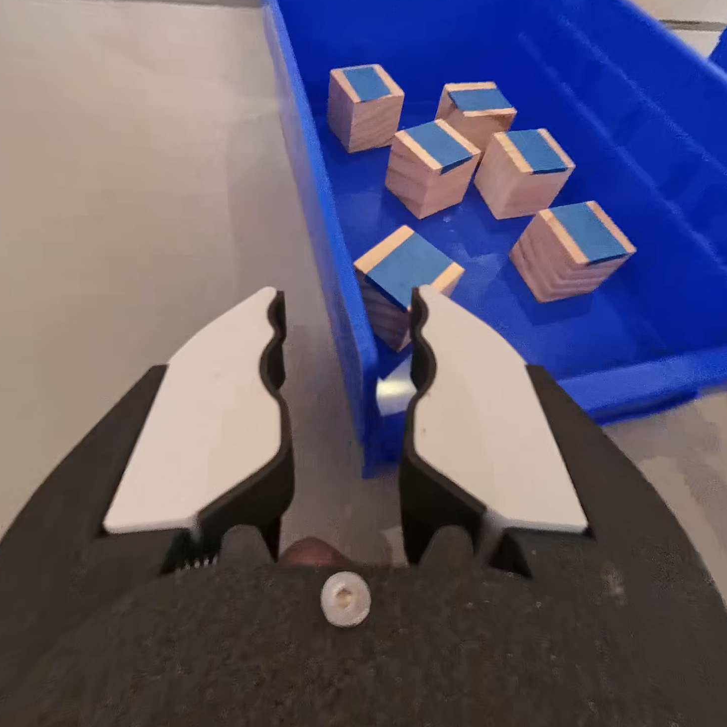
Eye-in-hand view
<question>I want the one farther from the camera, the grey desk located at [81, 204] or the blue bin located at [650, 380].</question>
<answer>The grey desk is the farther one.</answer>
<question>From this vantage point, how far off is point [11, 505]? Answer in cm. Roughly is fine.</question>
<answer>16 cm, roughly.</answer>
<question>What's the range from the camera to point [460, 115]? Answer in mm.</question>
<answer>It's roughly 252 mm from the lens.</answer>
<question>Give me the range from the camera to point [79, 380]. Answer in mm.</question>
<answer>About 185 mm from the camera.</answer>
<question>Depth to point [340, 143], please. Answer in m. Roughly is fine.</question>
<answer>Approximately 0.28 m.</answer>
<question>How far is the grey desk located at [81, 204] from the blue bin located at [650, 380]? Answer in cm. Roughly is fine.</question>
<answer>They're about 31 cm apart.</answer>
